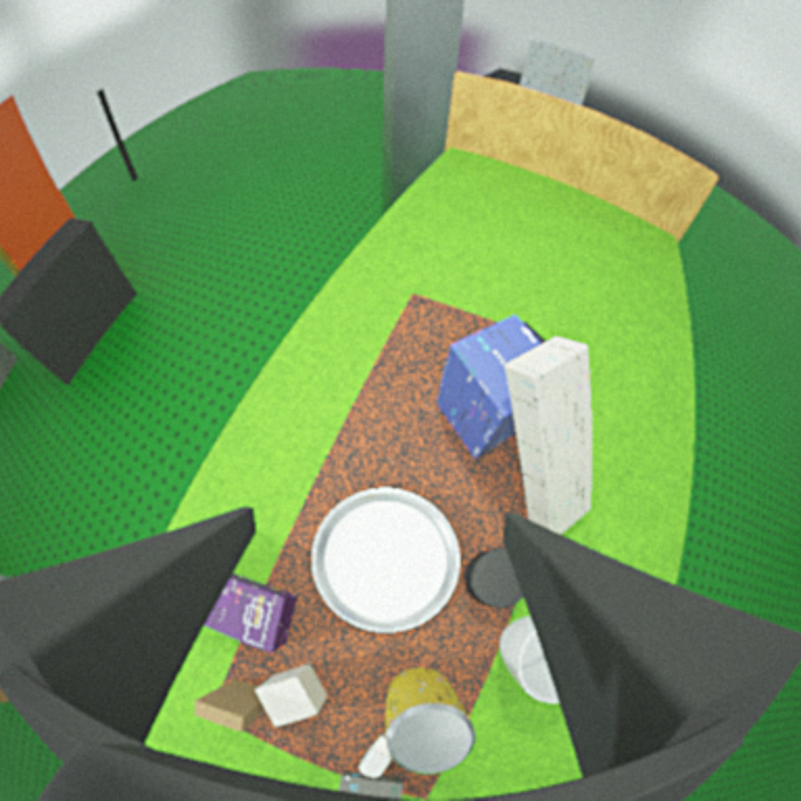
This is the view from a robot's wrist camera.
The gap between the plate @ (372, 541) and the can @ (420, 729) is 5 centimetres.
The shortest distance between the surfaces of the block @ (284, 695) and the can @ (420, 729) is 6 centimetres.
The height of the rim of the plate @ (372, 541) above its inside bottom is 1 centimetre.
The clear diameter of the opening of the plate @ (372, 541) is 15 centimetres.
